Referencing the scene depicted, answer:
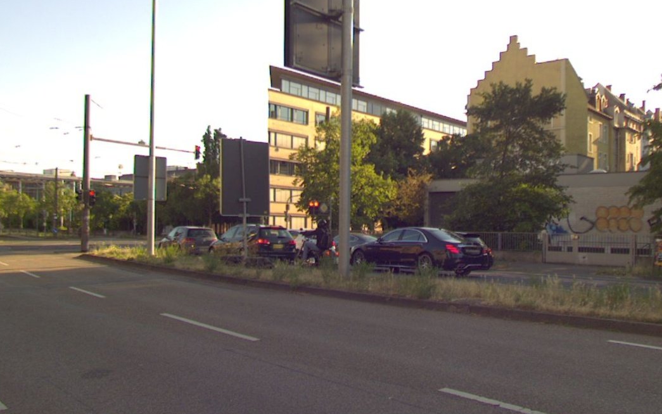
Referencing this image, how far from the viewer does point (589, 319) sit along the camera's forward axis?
862cm

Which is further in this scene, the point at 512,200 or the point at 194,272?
the point at 512,200

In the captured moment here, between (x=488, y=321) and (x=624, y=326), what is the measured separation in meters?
1.92

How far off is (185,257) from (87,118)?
576 inches

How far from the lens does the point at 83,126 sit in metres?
33.0

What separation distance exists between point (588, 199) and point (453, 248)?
24250 millimetres

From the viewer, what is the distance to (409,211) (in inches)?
1816

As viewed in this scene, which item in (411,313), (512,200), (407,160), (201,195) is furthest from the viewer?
(201,195)

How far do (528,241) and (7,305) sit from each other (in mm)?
23046

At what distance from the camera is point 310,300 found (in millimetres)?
12381

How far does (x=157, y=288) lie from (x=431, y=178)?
42945mm

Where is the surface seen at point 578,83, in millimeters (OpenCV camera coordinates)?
(27109, -13121, 68813)

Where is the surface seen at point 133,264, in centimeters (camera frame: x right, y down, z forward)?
(-674, 190, 2173)

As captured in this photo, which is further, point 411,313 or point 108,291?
point 108,291

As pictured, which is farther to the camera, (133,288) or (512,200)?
(512,200)

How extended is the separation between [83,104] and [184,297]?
23.2 m

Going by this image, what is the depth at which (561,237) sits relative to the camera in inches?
1585

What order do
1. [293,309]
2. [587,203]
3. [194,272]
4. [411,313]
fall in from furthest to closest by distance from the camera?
[587,203], [194,272], [293,309], [411,313]

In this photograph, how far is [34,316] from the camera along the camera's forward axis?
10.5m

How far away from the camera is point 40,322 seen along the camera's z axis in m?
9.89

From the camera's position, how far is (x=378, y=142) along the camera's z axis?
1993 inches

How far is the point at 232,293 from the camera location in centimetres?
1377

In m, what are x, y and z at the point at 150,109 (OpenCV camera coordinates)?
(-6.64, -3.47, 23.42)
